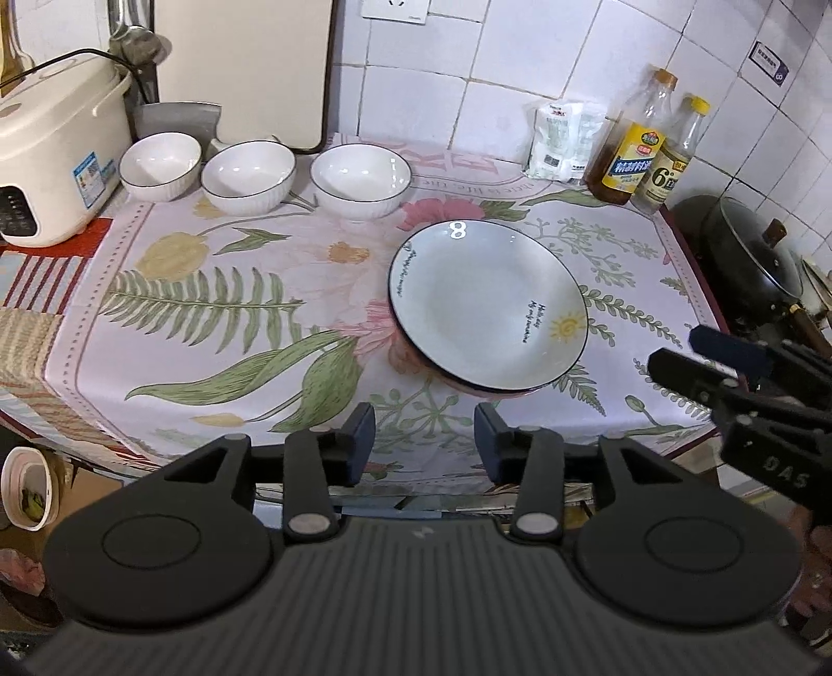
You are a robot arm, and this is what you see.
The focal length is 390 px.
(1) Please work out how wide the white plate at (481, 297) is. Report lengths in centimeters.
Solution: 19.9 centimeters
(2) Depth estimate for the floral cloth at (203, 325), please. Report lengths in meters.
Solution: 0.343 meters
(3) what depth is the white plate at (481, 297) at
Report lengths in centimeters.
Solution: 39.5 centimeters
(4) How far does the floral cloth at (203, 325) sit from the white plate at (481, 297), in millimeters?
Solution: 283 millimeters
